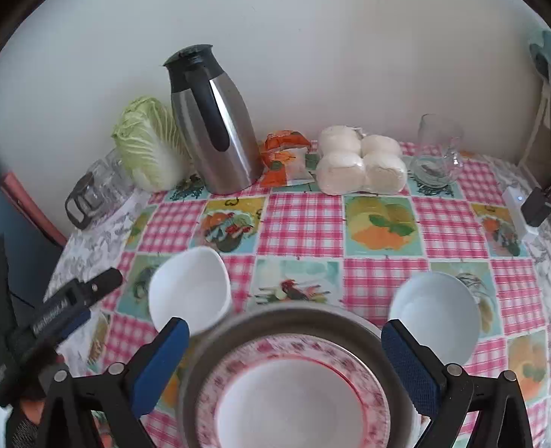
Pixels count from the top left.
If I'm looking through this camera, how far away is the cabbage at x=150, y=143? 37.1 centimeters.
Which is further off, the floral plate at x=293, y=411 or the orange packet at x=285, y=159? The orange packet.
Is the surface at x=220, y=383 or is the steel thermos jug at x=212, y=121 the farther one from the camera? The steel thermos jug at x=212, y=121.
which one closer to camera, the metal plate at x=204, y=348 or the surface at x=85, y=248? The metal plate at x=204, y=348.
